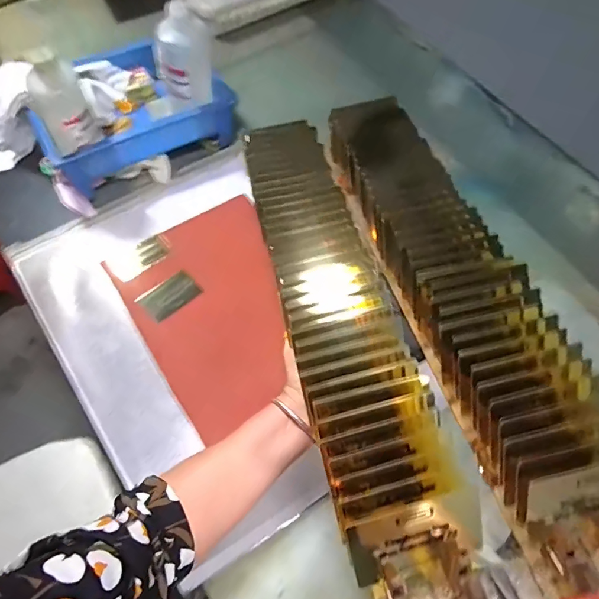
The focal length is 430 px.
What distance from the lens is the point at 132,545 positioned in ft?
0.900

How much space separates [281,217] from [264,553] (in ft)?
1.244

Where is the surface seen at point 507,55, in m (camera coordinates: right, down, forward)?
(0.601, -0.697, 1.445)

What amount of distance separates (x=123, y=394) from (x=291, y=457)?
0.289 metres

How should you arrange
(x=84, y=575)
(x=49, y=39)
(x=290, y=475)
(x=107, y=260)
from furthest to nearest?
(x=49, y=39) → (x=107, y=260) → (x=290, y=475) → (x=84, y=575)

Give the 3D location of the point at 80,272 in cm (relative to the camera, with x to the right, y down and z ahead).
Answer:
(-33.5, -3.5, 64.1)

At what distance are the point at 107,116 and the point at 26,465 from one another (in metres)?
0.614

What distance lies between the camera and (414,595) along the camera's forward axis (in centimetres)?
27.7

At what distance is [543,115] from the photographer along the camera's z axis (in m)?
1.448

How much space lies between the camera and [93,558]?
0.242 m

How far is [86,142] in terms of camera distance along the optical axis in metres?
0.661

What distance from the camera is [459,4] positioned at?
1.419 m

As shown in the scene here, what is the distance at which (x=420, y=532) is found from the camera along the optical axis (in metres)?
0.253

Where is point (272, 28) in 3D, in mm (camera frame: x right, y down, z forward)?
(-67, -558, 1002)

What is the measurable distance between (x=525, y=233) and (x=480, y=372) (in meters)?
0.526

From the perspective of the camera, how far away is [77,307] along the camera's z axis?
61.3 cm

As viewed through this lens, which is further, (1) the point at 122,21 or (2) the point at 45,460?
(1) the point at 122,21

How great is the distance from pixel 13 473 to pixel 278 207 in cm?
68.2

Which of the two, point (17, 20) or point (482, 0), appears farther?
point (482, 0)

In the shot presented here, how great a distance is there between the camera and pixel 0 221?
27.86 inches

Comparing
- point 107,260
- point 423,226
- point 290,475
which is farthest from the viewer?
point 107,260

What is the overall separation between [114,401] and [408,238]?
0.417 m
